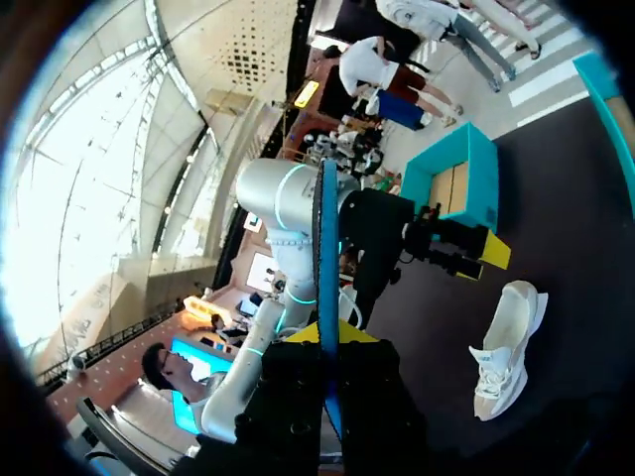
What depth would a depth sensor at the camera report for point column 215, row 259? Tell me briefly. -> Roughly 6.79 m from the viewpoint.
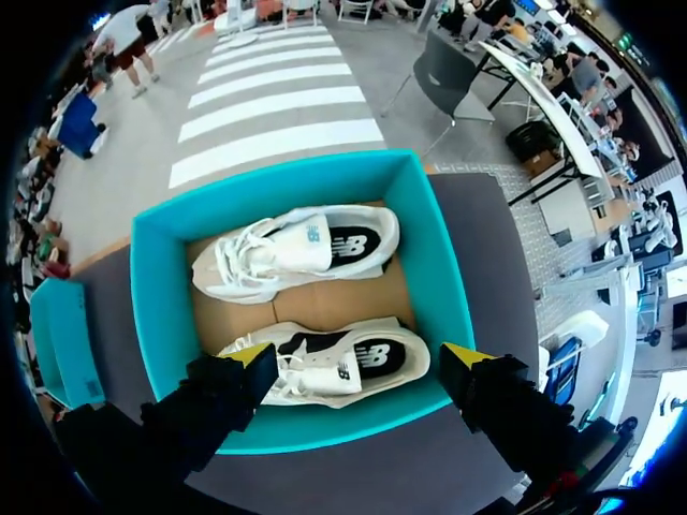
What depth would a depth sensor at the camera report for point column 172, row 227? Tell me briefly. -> Roughly 0.24 m from the viewpoint.
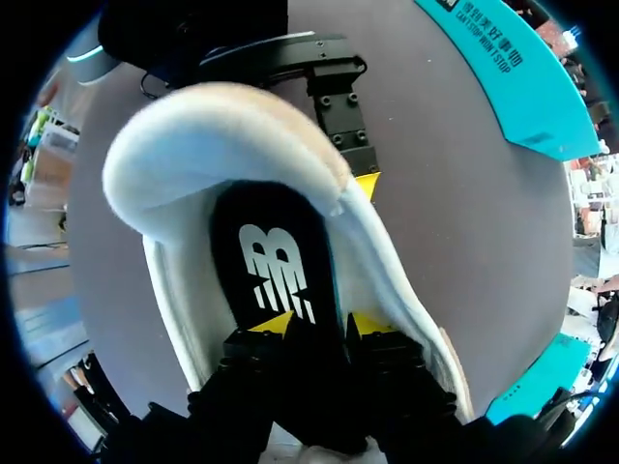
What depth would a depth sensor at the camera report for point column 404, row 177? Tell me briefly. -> Roughly 0.15 m from the viewpoint.
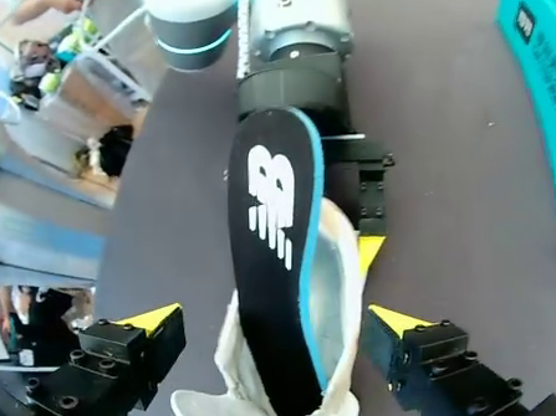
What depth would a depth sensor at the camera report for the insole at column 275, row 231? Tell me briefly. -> Roughly 0.12 m from the viewpoint.
